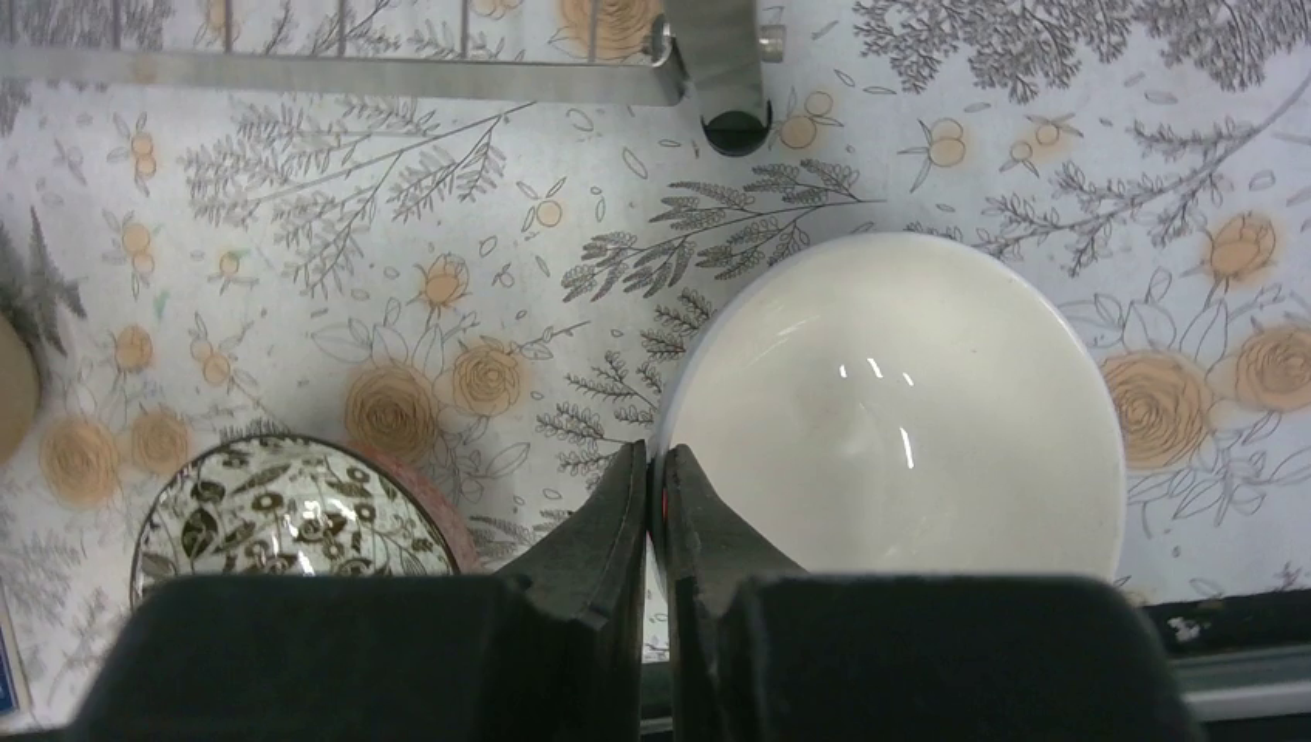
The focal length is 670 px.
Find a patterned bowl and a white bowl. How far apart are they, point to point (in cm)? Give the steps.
Patterned bowl: pixel (280, 506), depth ~ 24.1 cm
White bowl: pixel (889, 410), depth ~ 17.4 cm
Difference across the image ~ 20.2 cm
Depth difference = 24.1 - 17.4 = 6.7 cm
Straight-line distance = sqrt(difference across the image**2 + depth difference**2) = sqrt(20.2**2 + 6.7**2) = 21.3 cm
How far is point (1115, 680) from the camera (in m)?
0.031
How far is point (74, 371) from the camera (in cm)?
27.5
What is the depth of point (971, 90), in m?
0.210
